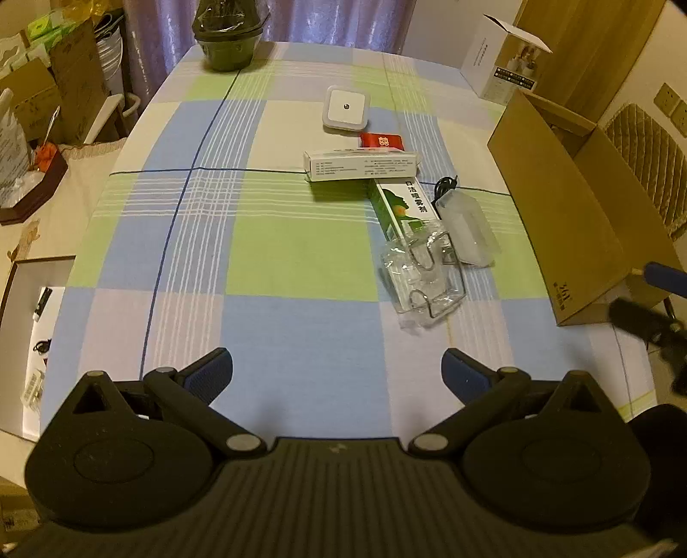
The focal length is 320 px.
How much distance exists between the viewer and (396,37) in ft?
4.080

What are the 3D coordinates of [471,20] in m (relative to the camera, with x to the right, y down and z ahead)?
(0.410, -0.784, 0.693)

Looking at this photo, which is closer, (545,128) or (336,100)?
(545,128)

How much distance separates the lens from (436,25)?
2.996ft

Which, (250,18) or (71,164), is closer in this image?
(250,18)

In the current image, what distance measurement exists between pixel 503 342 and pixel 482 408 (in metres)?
0.273

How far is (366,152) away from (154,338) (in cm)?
30.0

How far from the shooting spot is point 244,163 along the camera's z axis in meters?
0.378

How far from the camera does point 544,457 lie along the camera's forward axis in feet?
0.155

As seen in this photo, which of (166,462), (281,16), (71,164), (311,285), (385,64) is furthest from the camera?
(281,16)

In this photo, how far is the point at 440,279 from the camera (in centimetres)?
30.7

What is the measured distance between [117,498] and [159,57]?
1.778m

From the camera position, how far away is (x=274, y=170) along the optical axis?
1.244 ft

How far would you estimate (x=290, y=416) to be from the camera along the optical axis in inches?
9.62

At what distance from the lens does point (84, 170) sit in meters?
0.672

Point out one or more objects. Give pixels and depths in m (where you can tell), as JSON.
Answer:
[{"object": "white carton", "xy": [502, 65], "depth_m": 0.502}, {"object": "bench", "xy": [279, 266], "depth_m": 0.313}, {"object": "dark green lidded pot", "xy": [227, 38], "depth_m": 0.414}, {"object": "quilted chair", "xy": [644, 154]}]

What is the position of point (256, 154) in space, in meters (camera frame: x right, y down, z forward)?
(-0.106, -0.155, 0.388)

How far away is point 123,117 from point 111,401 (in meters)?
1.541
